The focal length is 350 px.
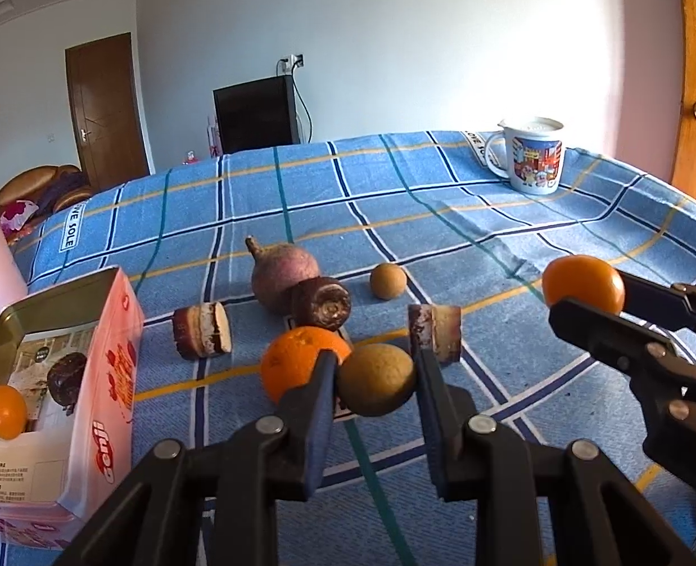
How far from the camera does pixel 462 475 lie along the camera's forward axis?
0.07 metres

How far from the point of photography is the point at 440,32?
1.00 meters

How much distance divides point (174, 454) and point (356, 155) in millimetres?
436

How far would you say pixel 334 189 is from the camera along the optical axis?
0.42 meters

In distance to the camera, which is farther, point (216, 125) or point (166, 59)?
point (166, 59)

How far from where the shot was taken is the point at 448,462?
7.0 centimetres

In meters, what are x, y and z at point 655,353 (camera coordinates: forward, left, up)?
(0.075, -0.097, -0.024)

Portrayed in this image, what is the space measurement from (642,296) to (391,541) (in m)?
0.15

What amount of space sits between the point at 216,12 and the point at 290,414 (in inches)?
106.58

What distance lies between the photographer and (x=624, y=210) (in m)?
0.32

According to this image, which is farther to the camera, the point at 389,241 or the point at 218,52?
the point at 218,52

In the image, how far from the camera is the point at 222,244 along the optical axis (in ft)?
1.12

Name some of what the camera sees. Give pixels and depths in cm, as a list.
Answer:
- pink tin box (99, 395): 13.7 cm
- mug (530, 154): 37.8 cm
- large orange (296, 362): 15.5 cm
- small brown fruit (387, 281): 23.4 cm
- dark round fruit (322, 302): 20.7 cm
- brown-green round fruit (376, 379): 10.4 cm

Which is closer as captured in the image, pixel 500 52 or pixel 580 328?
pixel 580 328

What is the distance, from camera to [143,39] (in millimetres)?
2679

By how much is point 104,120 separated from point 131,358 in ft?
14.53

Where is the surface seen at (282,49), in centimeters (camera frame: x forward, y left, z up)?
(153.6, 38.4, 125.7)

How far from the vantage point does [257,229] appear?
36.2cm
